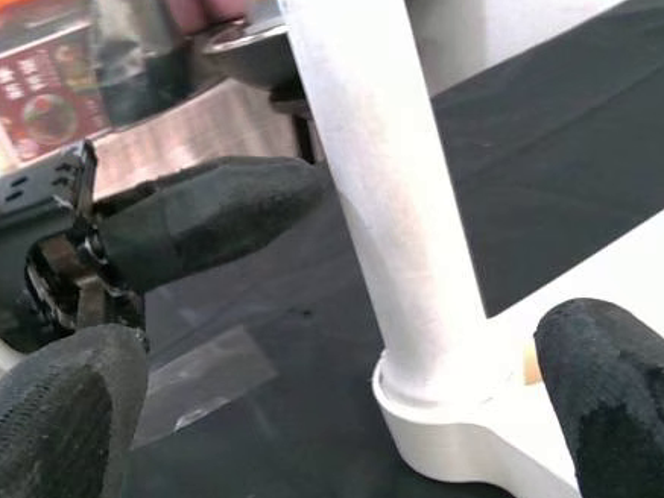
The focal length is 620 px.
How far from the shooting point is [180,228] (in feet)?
0.60

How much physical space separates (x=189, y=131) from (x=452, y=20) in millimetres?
439

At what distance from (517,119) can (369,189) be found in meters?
0.41

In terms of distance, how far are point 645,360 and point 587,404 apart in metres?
0.01

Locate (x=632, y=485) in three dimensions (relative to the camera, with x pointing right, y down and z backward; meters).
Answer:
(0.036, 0.028, -0.075)

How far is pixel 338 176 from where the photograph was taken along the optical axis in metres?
0.21

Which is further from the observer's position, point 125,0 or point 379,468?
point 125,0

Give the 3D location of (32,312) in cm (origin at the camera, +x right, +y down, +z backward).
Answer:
(-8.6, 1.8, -17.2)

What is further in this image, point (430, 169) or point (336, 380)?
point (336, 380)

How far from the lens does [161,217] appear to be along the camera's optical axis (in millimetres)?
185

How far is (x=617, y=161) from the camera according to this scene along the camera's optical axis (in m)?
0.44

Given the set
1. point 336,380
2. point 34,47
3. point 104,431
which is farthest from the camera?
point 34,47

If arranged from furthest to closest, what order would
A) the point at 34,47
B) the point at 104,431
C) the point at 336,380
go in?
the point at 34,47, the point at 336,380, the point at 104,431

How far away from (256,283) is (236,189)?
0.23m

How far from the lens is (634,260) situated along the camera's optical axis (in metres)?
0.25

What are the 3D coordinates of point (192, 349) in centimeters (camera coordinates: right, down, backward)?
(-8.5, 6.2, -37.0)

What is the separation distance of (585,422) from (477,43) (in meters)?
0.90

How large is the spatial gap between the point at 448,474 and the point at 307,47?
15.7cm

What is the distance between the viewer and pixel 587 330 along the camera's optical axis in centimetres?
8.8

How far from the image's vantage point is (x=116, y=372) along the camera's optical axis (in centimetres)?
8.3

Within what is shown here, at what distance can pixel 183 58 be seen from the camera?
98.3 centimetres

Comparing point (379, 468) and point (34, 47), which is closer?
point (379, 468)

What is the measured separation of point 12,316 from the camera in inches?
6.85
